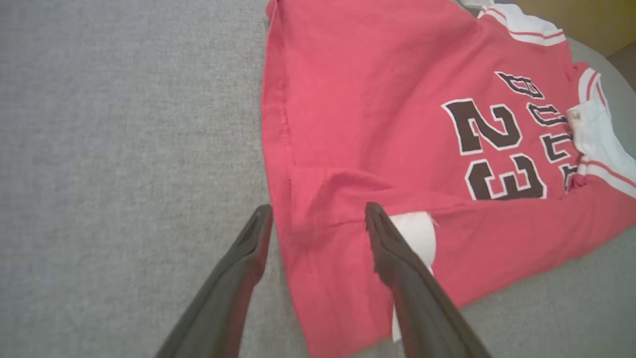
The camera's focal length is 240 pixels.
Along the viewing direction, how far away is pixel <434, 87>, in cm?
=> Estimated at 18.6 cm.
Find out if pixel <398, 127> is farther than 9.1 cm from the camera
=> Yes
What's the as-the-crow-flies distance from pixel <544, 99> to pixel <409, 33>, in cm?
=> Just about 16.4 cm.
